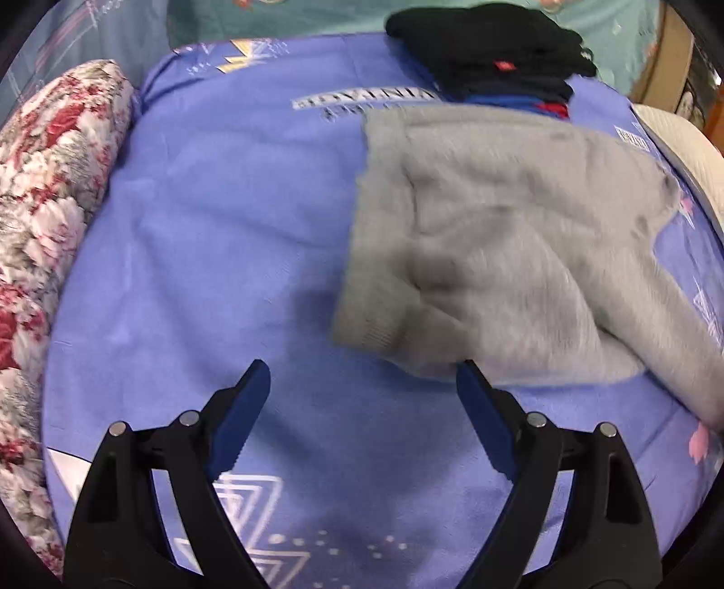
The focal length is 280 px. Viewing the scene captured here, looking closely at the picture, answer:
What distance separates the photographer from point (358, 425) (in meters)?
0.14

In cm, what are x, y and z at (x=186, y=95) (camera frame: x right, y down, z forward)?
(-24.9, -27.3, 26.5)

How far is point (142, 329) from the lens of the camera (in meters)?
0.16

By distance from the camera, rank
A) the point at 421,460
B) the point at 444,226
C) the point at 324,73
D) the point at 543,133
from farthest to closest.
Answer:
the point at 324,73
the point at 543,133
the point at 444,226
the point at 421,460

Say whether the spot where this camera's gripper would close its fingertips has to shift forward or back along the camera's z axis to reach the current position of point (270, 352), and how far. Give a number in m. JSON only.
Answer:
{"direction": "forward", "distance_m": 0.029}

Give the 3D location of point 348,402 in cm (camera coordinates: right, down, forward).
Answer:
(-0.7, 6.3, 14.5)

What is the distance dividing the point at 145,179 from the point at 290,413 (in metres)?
0.29

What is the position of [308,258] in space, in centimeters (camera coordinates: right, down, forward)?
(-3.6, -2.0, 18.7)

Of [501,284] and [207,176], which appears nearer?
[501,284]

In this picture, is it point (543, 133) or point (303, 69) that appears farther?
point (303, 69)

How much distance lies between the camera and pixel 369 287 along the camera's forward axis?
5.95 inches

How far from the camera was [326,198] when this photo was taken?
0.21 m

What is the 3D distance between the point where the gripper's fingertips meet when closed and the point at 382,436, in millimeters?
48

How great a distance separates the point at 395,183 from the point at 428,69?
0.592 ft

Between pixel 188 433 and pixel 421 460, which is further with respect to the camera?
pixel 421 460

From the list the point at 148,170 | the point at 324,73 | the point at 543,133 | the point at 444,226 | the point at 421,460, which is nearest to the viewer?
the point at 421,460

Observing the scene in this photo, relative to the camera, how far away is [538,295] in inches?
4.93

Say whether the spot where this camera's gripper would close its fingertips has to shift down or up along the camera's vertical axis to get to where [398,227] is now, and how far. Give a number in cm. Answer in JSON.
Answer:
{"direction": "up", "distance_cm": 7.3}

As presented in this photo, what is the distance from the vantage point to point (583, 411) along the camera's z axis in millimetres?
133

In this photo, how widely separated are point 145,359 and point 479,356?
0.713ft

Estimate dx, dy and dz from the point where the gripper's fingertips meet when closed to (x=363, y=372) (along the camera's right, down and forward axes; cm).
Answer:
(0.1, 1.3, 2.3)

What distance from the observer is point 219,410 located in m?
0.07

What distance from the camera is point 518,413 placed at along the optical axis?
72 mm

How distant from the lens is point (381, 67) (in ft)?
0.96

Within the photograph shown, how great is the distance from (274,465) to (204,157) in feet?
0.90

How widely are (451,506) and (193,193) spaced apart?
12.23 inches

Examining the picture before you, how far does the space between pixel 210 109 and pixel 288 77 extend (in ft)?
0.35
